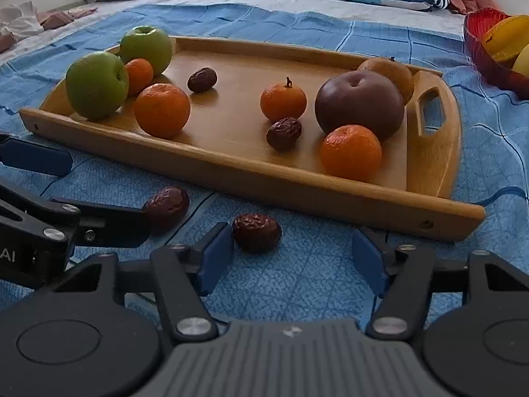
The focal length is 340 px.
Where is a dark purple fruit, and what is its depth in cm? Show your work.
Pixel: (256, 232)
Endpoints: (257, 214), (257, 253)
Apparent size = 253 − 214 = 39 px
True size ≈ 2.0 cm
Distance = focal length × true size / apparent size = 340 × 2.0 / 39 = 17.4 cm
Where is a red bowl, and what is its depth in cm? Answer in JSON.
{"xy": [483, 19], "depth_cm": 48.6}
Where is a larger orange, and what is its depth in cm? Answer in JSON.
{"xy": [161, 105], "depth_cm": 22.5}
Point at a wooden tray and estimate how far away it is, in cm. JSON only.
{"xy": [226, 119], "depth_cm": 27.5}
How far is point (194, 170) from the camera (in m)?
0.200
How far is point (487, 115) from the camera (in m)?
0.301
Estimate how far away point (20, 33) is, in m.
0.656
